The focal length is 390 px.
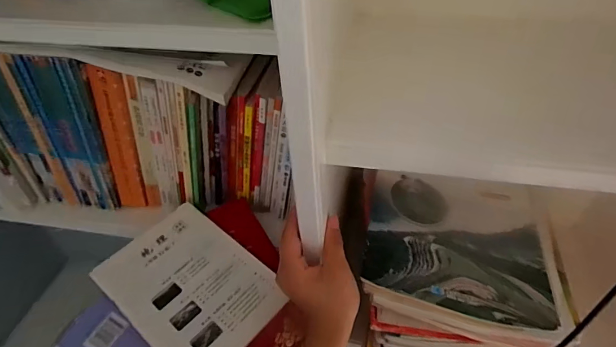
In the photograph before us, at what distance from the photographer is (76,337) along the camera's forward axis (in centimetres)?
48.1

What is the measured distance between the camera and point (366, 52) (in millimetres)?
457

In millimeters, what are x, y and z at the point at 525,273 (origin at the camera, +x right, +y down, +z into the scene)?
(247, 113, 435)

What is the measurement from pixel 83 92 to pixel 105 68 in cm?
5.4

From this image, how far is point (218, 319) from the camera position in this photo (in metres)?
0.44

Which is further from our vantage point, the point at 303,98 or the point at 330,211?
the point at 330,211

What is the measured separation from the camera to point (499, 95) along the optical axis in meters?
0.45

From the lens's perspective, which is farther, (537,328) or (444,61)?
(444,61)

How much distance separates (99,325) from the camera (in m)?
0.49

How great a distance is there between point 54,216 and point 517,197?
69.5 cm

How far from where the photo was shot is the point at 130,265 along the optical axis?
49.2 cm

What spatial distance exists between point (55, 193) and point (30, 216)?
0.07m

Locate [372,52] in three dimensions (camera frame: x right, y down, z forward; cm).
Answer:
(7.7, -14.2, 45.8)

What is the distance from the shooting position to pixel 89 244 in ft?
3.96

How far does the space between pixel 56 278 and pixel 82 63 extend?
0.93m

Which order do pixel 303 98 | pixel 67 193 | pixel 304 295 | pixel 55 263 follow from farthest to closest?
pixel 55 263 > pixel 67 193 > pixel 304 295 > pixel 303 98

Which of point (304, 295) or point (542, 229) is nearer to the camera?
point (304, 295)

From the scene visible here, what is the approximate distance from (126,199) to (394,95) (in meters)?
0.42

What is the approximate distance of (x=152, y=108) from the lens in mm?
478

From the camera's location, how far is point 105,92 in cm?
47.6

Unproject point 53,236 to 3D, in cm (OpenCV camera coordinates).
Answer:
(-69.9, 17.3, 111.5)

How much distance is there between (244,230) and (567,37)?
445 millimetres

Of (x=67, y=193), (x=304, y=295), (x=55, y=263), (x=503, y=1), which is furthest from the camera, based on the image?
(x=55, y=263)
